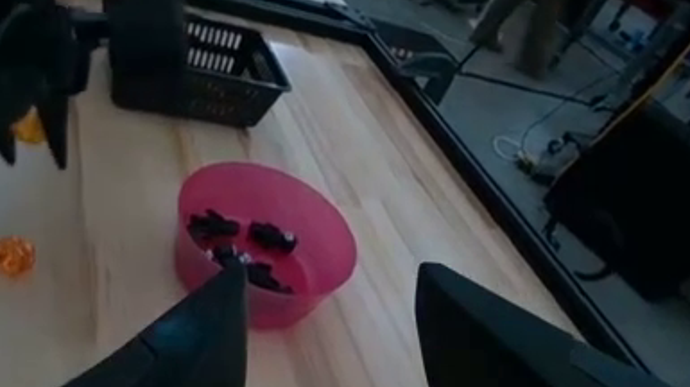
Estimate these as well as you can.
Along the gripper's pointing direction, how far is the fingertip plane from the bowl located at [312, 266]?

About 10.4 inches.

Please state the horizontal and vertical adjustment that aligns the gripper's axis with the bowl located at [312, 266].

Right 0.6 inches; down 5.5 inches.

